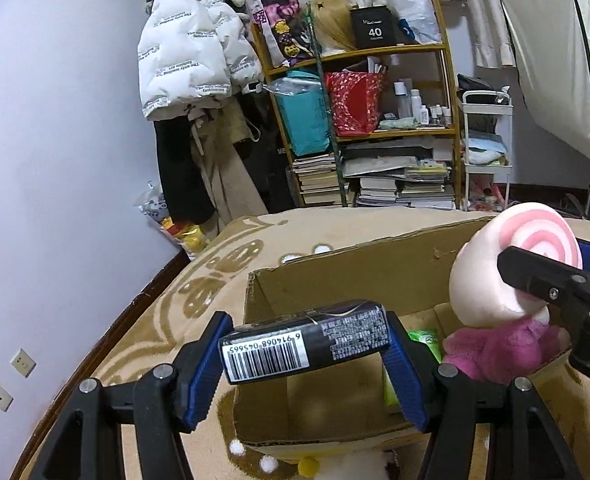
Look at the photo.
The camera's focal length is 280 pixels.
[request] The spot at <180, 240> — depth?
[reply] 114.6 cm
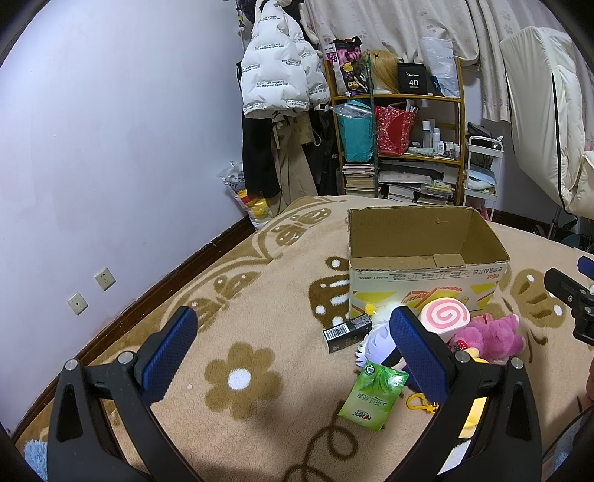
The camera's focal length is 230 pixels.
[request] The spot at <301, 120> — depth?
[reply] 112.9 cm
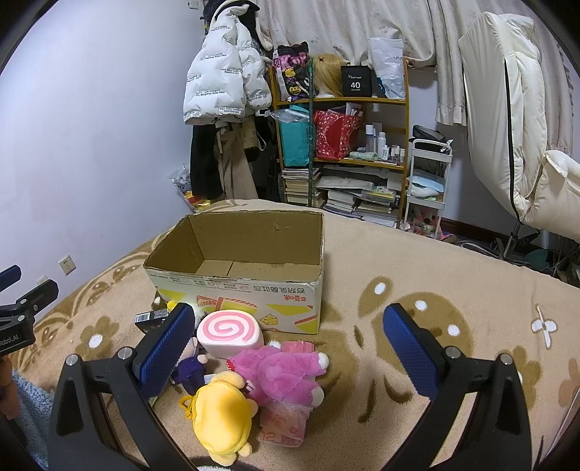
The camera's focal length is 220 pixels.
[request] The spot at <214, 254> — depth?
[reply] 42.4 cm
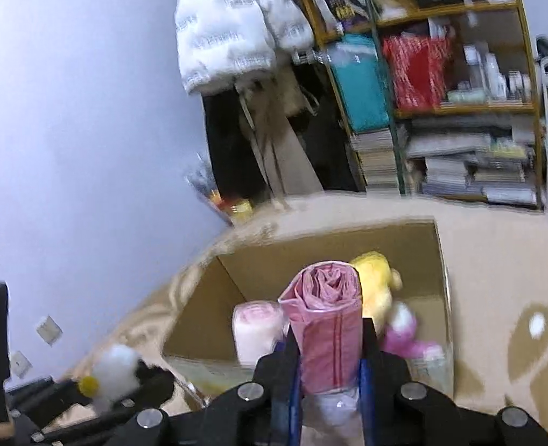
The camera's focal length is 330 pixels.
[request] The spot at <440, 111> — depth?
[reply] 92.5 cm
